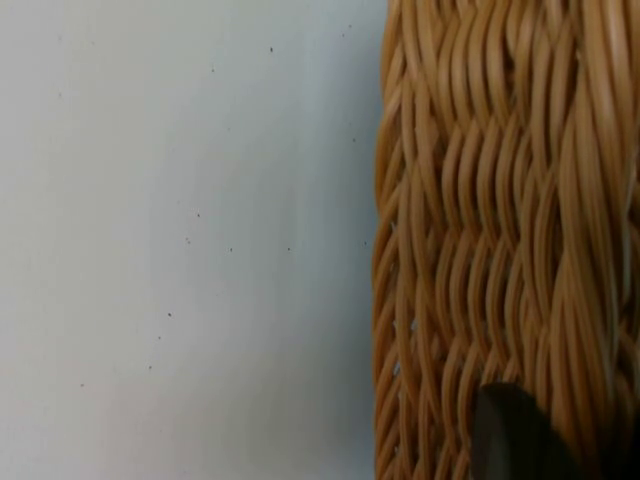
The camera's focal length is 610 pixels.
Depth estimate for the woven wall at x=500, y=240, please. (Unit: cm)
Approximately 12.8 centimetres.

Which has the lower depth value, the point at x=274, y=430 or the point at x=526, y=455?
The point at x=526, y=455.

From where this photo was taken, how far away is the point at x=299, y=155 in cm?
Approximately 23.6 centimetres.

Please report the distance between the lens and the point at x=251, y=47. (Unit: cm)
Approximately 20.9 centimetres.

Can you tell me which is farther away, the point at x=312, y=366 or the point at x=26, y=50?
The point at x=312, y=366.

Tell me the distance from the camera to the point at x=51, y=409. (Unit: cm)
Approximately 18.1 centimetres.

